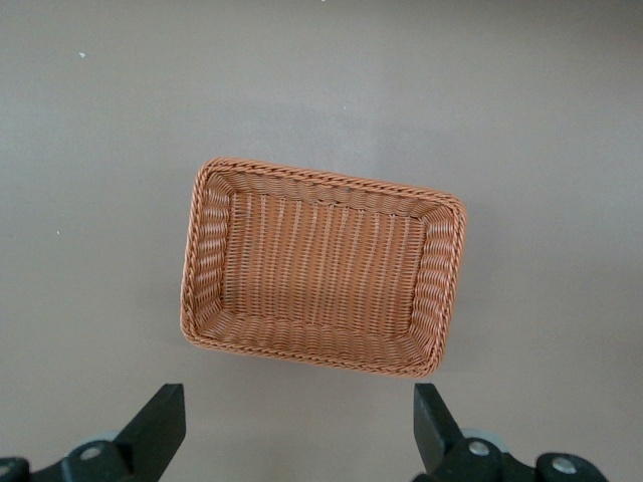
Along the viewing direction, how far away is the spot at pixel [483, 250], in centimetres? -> Around 56.4 centimetres.
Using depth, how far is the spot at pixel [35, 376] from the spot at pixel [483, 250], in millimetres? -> Around 692 millimetres.
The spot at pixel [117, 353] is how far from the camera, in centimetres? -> Around 57.7 centimetres.
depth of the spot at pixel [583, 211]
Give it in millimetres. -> Around 560 millimetres.
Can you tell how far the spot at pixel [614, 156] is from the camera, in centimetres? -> Around 55.1 centimetres.
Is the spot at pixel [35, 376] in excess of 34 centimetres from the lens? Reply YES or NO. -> YES.
